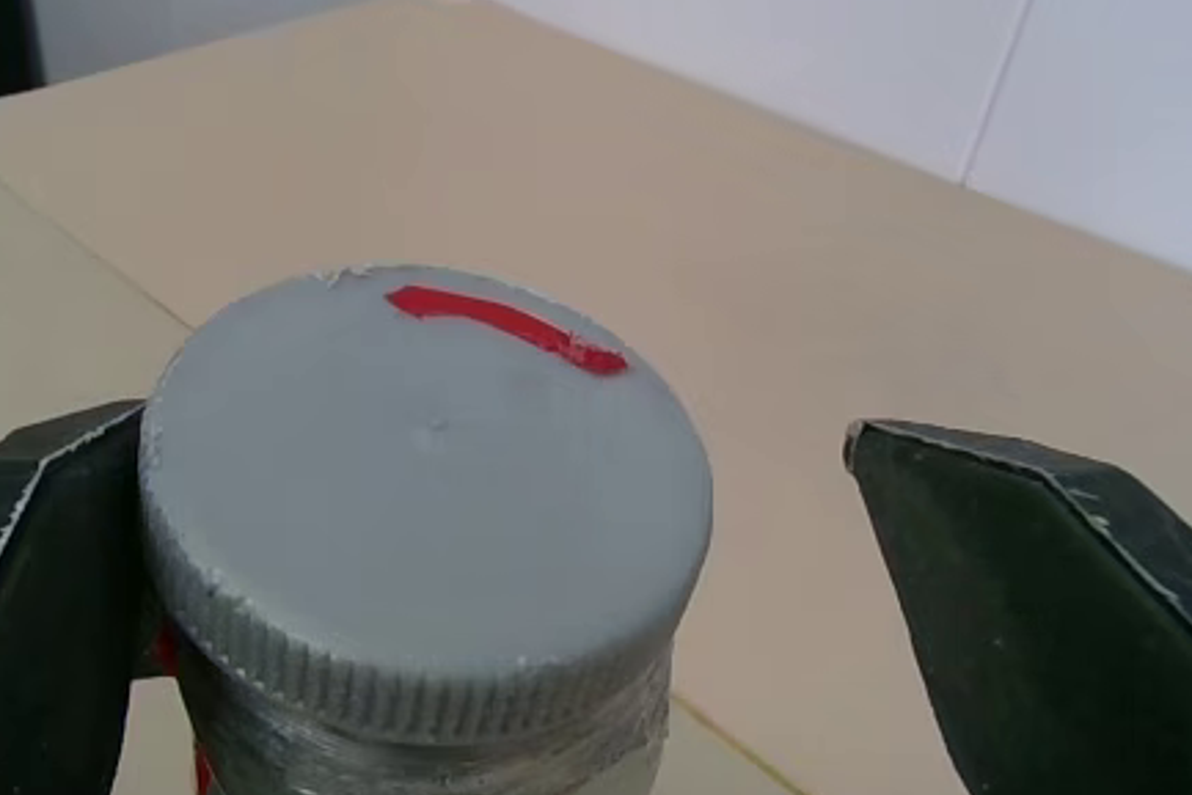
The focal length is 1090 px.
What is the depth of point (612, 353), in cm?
9.1
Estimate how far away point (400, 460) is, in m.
0.079
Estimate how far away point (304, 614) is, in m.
0.068
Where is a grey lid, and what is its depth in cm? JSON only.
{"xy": [433, 524], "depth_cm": 7.5}
